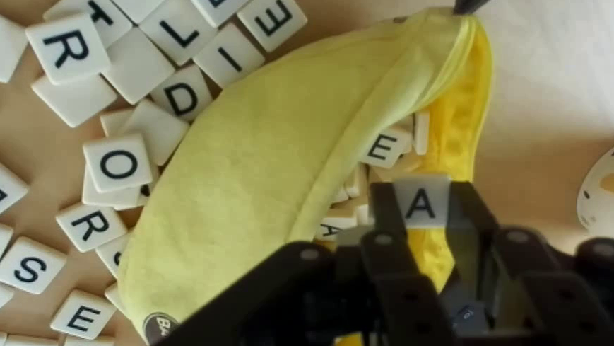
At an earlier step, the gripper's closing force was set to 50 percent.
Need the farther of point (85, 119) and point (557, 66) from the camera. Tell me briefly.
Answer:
Point (557, 66) is the more distant one.
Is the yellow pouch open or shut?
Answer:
Open
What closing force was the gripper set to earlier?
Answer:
The gripper's closing force was set to 50 percent.
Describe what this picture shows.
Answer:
A dark gripper holds a white tile marked A over an open yellow banana-shaped pouch, with many other letter tiles scattered on a light brown surface.
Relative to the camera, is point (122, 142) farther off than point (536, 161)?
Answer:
no
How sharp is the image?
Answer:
Slightly soft, but letters are readable
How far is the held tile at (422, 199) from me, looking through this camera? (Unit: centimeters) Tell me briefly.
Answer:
Somewhere near 16.7 cm.
